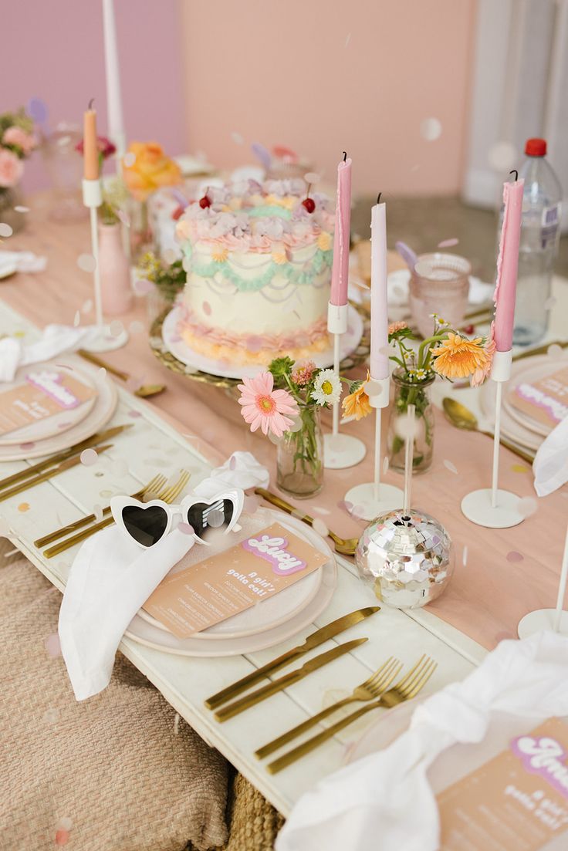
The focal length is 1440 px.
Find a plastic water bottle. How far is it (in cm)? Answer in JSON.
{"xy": [536, 244], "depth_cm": 215.9}
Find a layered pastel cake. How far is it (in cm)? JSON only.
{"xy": [256, 271], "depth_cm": 192.3}
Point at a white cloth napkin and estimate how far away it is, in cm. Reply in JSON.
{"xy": [125, 583], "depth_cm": 163.5}
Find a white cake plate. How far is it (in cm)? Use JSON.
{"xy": [250, 371], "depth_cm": 196.4}
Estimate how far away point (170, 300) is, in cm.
219.0
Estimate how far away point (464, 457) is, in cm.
191.9
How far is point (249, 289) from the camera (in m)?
1.932
